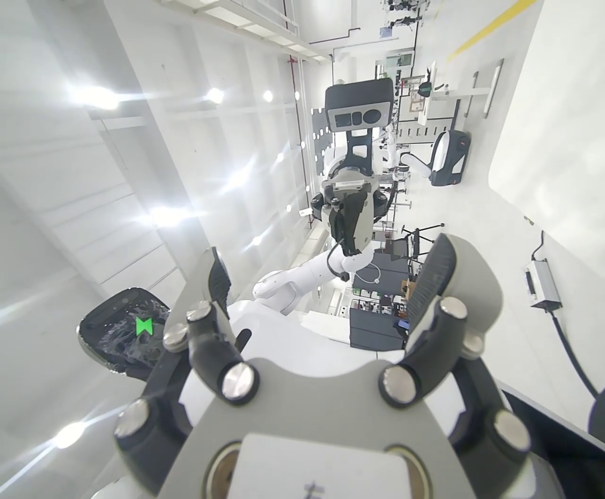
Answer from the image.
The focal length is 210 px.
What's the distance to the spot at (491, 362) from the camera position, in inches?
I'd say 72 in.
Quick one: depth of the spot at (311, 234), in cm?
Maybe 818 cm.
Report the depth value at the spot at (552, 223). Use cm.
I'd say 36 cm.
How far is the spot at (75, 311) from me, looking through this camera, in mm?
About 2616 mm.
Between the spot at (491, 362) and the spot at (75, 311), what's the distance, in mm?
About 4614 mm apart.
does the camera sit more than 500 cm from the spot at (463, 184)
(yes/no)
no
